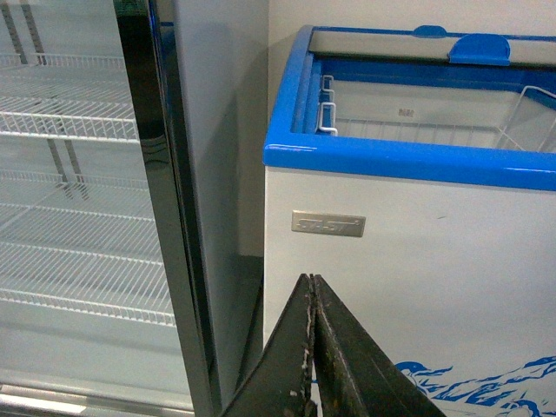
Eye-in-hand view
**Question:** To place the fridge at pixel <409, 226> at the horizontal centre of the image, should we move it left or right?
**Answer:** left

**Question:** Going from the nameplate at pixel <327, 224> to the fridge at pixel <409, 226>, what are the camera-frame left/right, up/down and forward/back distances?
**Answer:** 7.8 cm right / 0.1 cm down / 0.9 cm back

